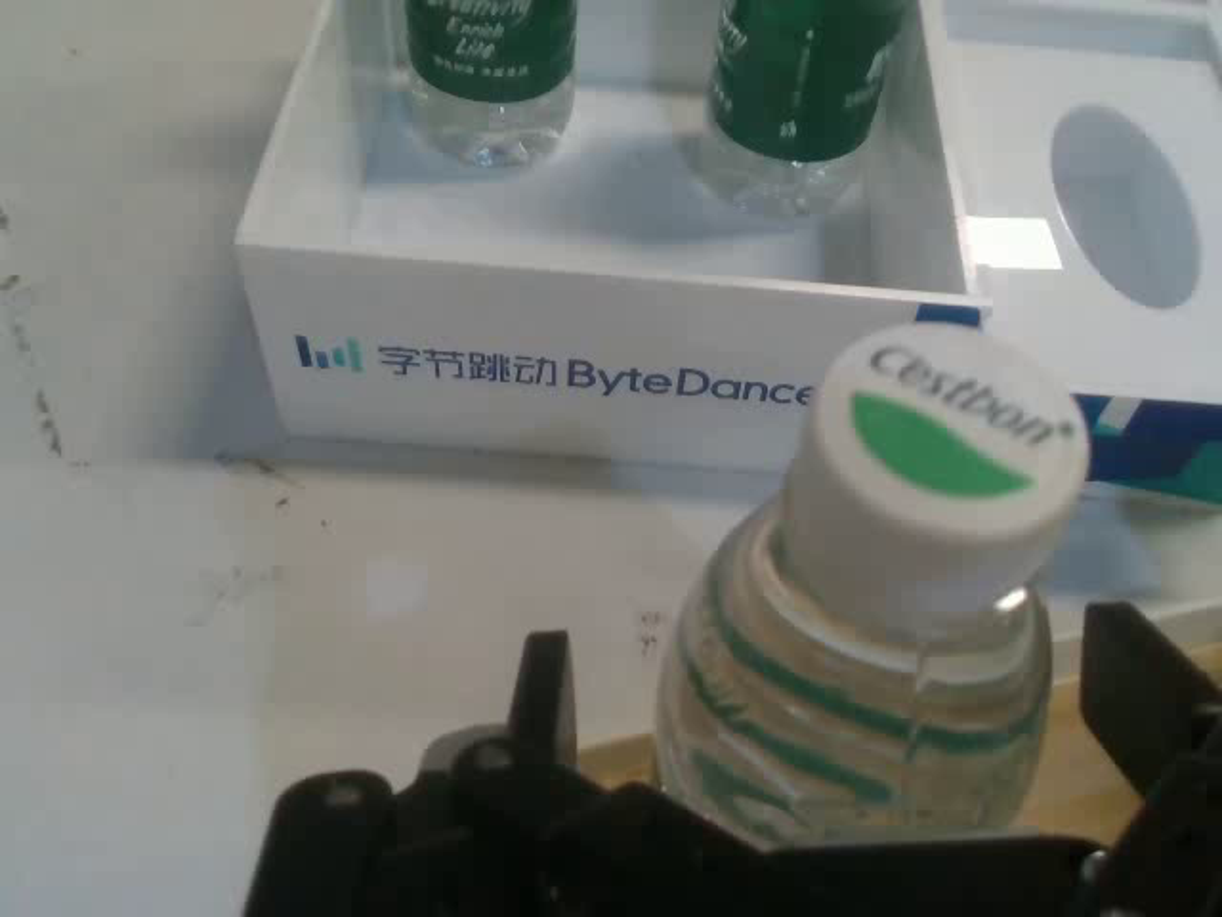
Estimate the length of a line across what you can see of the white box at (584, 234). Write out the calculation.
Physical span ≈ 22.8 cm
Edge pixels: (239, 234), (1072, 234)
Apparent span = 1072 − 239 = 833 px
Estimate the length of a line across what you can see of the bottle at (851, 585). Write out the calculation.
Physical span ≈ 4.9 cm
Edge pixels: (710, 562), (1045, 617)
Apparent span = √((1045 − 710)² + (617 − 562)²) = 339 px
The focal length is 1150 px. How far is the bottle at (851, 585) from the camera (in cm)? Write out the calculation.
Distance from the camera = focal length × physical span ÷ apparent span = 1150 × 4.9 ÷ 339 = 16.6 cm
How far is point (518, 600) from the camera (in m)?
0.328
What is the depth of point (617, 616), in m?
0.327
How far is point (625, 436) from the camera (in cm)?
35.0
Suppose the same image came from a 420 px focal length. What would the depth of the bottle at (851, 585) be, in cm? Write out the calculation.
Distance from the camera = focal length × physical span ÷ apparent span = 420 × 4.9 ÷ 339 = 6.1 cm
